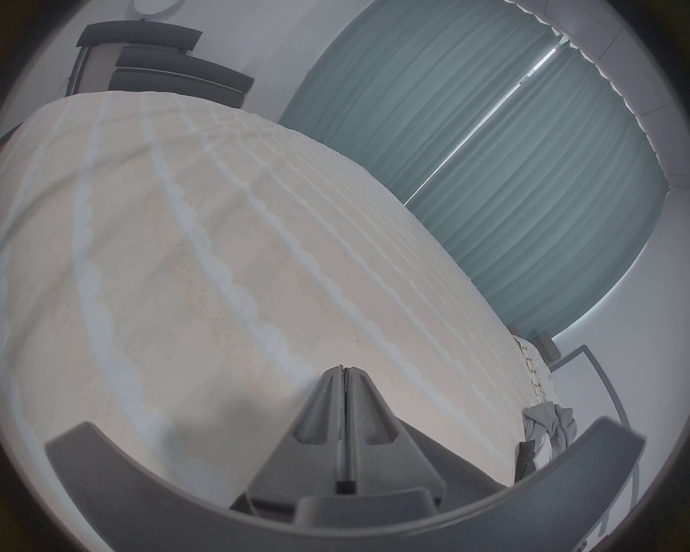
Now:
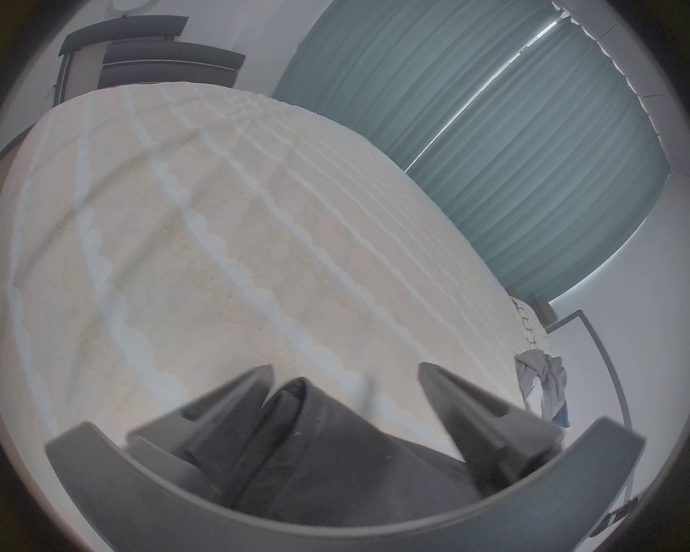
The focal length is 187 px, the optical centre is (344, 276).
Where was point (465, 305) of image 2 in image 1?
[475, 368]
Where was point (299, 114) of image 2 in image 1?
[295, 138]
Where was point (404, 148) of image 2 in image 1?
[405, 182]
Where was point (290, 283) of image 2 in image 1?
[198, 396]
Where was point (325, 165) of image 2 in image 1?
[309, 193]
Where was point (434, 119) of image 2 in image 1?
[435, 153]
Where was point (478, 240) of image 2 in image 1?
[479, 276]
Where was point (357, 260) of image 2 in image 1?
[330, 338]
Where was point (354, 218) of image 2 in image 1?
[335, 266]
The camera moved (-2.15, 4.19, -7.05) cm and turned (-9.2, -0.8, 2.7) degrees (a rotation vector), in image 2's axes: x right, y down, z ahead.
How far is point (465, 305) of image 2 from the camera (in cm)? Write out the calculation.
In image 1: (475, 368)
Lens distortion: too large to triangulate
Depth ≈ 34.1 cm
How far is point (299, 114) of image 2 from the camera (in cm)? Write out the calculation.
In image 1: (295, 138)
Lens distortion: too large to triangulate
Depth ≈ 49.3 cm
